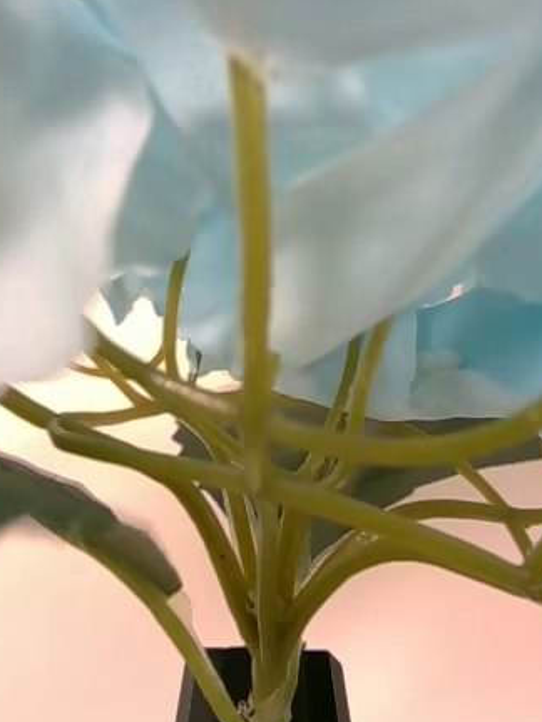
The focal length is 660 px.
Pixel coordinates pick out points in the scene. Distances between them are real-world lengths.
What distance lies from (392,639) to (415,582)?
19 mm

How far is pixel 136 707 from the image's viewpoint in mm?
210

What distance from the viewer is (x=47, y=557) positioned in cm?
20.8

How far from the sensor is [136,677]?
0.209m

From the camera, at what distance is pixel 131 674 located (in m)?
0.209

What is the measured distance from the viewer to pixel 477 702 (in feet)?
0.677

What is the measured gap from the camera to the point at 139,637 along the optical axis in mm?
209

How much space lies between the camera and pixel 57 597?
0.686 ft

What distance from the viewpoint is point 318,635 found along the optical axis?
20.7 centimetres

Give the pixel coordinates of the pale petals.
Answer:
(372, 57)

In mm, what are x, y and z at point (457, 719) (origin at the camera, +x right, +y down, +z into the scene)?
(58, 112, 207)

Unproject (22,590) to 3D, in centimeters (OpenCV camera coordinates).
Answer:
(-7.9, 7.3, 20.9)
